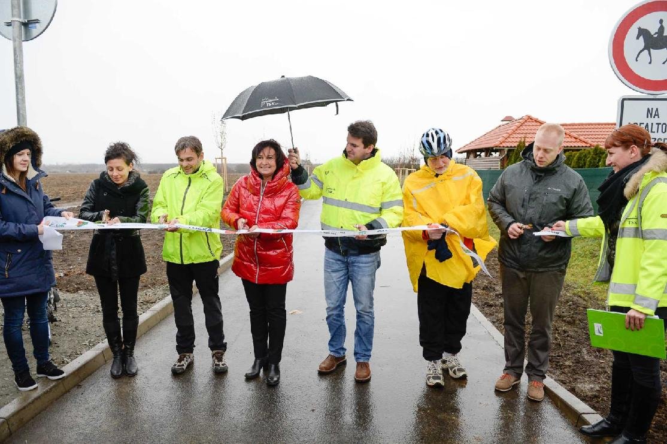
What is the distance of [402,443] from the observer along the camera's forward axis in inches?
135

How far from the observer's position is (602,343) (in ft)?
10.6

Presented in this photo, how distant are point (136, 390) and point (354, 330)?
8.56 feet

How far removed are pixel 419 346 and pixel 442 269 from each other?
1.59 m

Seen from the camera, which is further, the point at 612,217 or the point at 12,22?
the point at 12,22

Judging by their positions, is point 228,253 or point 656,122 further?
point 228,253

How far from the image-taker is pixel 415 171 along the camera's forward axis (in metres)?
4.39

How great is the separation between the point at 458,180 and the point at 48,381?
12.9ft

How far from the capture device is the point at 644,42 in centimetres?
427

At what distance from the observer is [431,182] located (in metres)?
4.21

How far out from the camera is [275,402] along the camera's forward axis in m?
4.00

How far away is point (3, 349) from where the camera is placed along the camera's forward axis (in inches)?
186

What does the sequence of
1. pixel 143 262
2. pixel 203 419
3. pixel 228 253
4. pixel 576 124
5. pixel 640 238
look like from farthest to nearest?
1. pixel 576 124
2. pixel 228 253
3. pixel 143 262
4. pixel 203 419
5. pixel 640 238

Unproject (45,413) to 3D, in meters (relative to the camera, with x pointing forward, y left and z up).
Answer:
(3.80, 2.32, -1.54)

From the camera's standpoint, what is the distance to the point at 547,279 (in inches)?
157

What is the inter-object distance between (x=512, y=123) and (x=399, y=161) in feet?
64.5

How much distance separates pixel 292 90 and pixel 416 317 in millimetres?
3645

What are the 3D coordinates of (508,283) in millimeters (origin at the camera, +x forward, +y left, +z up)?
(4199, -1558, -543)

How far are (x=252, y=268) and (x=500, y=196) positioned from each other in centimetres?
233

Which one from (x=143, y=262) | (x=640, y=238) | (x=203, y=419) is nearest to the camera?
(x=640, y=238)

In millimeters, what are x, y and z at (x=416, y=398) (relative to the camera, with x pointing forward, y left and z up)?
(4121, -724, -1537)

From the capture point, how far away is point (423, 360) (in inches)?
196

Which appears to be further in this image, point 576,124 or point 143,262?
point 576,124
